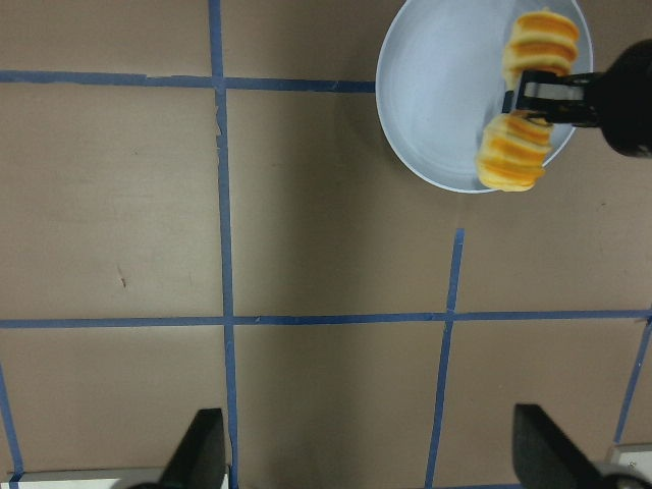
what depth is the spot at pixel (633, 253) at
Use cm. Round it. 53 cm
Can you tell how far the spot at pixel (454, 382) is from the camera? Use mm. 573 mm
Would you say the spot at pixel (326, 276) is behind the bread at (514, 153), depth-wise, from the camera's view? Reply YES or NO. YES
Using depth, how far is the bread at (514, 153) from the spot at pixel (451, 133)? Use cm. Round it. 9 cm
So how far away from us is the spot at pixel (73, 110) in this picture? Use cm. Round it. 42 cm
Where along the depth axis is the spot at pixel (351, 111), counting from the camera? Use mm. 447 mm
